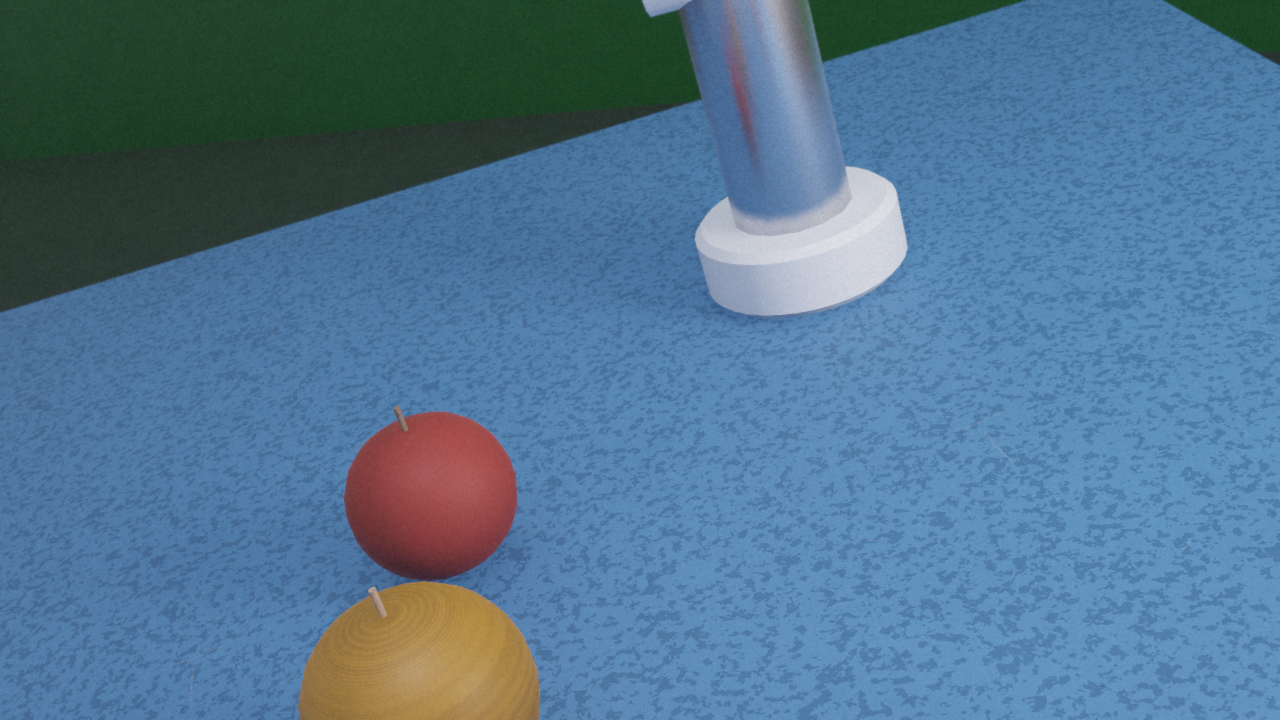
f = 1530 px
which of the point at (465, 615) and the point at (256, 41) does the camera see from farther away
The point at (256, 41)
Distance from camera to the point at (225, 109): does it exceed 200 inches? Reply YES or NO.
NO
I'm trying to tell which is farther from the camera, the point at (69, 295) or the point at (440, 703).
The point at (69, 295)
